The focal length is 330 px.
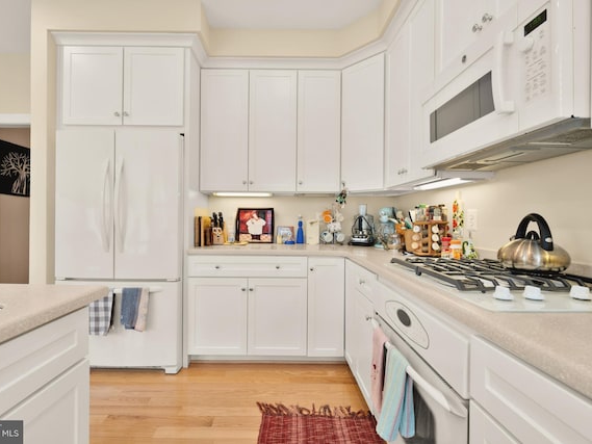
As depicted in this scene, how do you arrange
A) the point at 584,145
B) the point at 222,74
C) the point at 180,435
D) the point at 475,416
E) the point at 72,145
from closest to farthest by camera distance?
the point at 475,416
the point at 584,145
the point at 180,435
the point at 72,145
the point at 222,74

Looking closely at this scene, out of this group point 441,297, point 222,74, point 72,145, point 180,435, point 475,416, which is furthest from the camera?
point 222,74

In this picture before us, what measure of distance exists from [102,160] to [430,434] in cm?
249

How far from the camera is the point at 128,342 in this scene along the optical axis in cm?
239

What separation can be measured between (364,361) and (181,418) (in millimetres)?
1096

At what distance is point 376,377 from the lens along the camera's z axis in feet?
4.76

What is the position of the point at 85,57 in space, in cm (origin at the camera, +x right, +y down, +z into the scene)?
(-158, -123, 244)

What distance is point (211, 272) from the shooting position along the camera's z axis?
2505mm

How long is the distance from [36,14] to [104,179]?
4.35ft

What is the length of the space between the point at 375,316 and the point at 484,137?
989 millimetres

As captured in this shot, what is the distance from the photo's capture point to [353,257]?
2.27m

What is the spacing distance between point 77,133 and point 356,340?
243 cm

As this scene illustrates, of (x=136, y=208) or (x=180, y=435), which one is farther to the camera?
(x=136, y=208)

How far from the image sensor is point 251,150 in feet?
9.32

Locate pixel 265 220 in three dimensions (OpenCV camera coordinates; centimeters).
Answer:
(-29, -1, 313)

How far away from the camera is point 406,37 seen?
2194 mm

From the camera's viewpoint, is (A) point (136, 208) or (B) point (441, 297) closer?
(B) point (441, 297)

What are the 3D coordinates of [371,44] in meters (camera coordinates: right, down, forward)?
(0.59, -1.39, 2.61)

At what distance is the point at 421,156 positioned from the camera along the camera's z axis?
1.76 metres

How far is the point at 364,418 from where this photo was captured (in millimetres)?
1901

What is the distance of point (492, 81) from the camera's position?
3.58ft

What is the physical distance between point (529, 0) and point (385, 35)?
1688mm

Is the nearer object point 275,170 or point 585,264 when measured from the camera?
point 585,264
